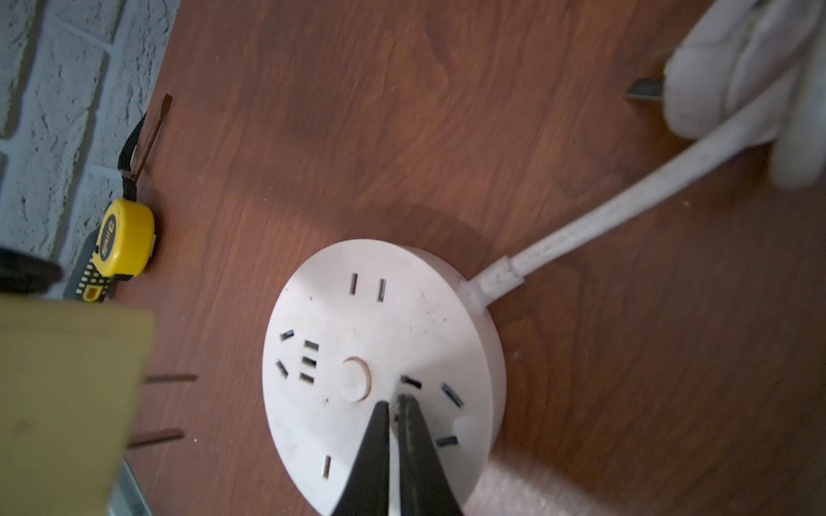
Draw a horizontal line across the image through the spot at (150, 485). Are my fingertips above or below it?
above
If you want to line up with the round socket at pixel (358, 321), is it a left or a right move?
left
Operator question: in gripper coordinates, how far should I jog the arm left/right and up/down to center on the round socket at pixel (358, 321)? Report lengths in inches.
0.6 in left, 0.8 in up
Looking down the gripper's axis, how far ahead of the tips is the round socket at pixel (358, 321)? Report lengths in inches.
0.8 in
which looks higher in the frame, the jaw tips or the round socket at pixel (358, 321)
the round socket at pixel (358, 321)
